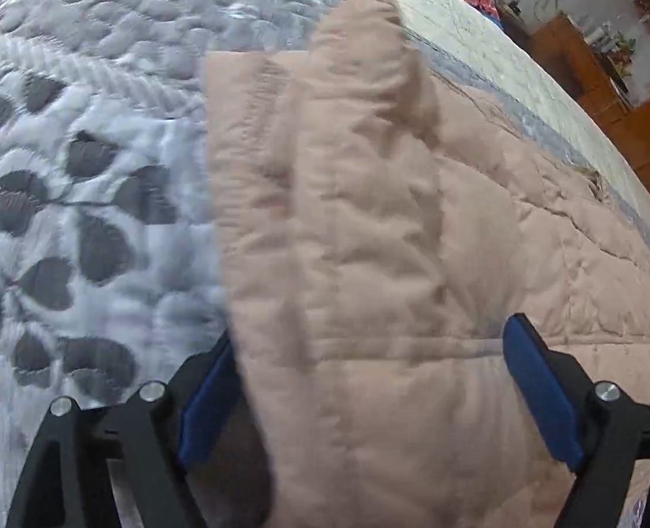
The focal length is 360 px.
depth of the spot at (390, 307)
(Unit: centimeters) around 10 cm
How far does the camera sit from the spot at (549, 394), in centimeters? around 8 cm
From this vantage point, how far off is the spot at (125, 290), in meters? around 0.13 m
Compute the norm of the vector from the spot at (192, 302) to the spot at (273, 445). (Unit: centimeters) around 7 cm
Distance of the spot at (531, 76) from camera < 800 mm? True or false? true
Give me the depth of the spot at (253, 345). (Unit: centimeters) around 9 cm
